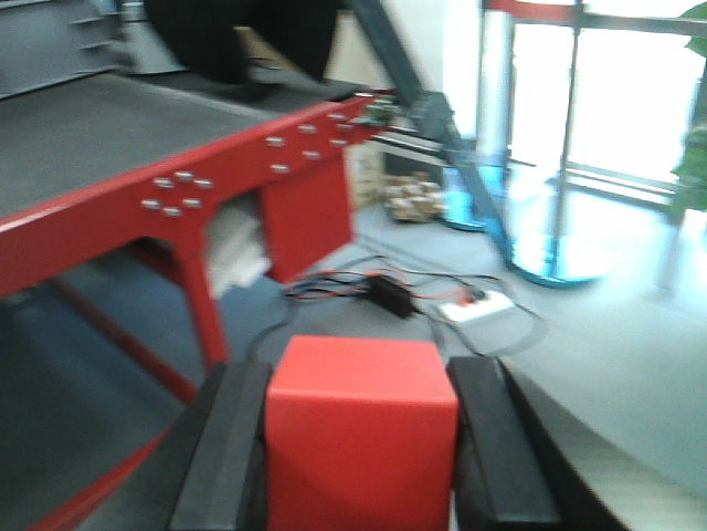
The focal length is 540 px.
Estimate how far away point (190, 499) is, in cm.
7.6
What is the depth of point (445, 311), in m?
1.768
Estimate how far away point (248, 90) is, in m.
1.281
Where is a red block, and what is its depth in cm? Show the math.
Pixel: (361, 409)
Edges: (266, 433), (455, 433)
Size in pixels = 455 - 266 = 189 px
Actual size ≈ 3.3 cm
Depth = focal length · actual size / size in pixels = 540 · 3.3 / 189 = 9.4 cm
